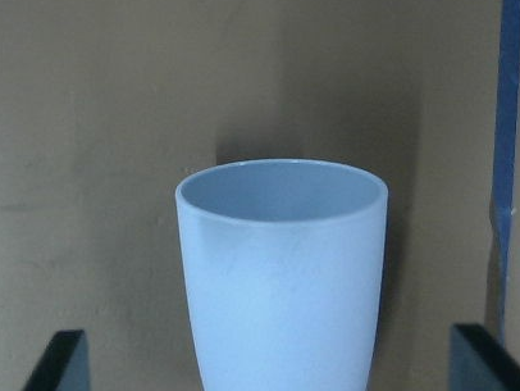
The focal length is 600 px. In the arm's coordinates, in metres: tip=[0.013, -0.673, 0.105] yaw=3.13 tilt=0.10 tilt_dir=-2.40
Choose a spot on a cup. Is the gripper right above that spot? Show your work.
Cup: pixel (284, 233)
Going straight down, the gripper lands at: (246, 291)
Gap right in the picture ≈ 0.012 m
Gap up in the picture ≈ 0.021 m
Picture right, in the arm's axes = (cos(yaw), sin(yaw)) = (cos(3.13), sin(3.13)) = (-1.000, 0.012)
Picture up, in the arm's axes = (-sin(yaw), cos(yaw)) = (-0.012, -1.000)
Move = gap right · picture right + gap up · picture up = 0.012 · (-1.000, 0.012) + 0.021 · (-0.012, -1.000) = (-0.012, -0.021) m
Goal = tip + move = (0.013, -0.673) + (-0.012, -0.021) = (0.001, -0.694) m
Distance to move = √((-0.012)² + (-0.021)²) = 0.024 m
Lined up (within 0.02 m)? 0.024 ≥ 0.02, so no
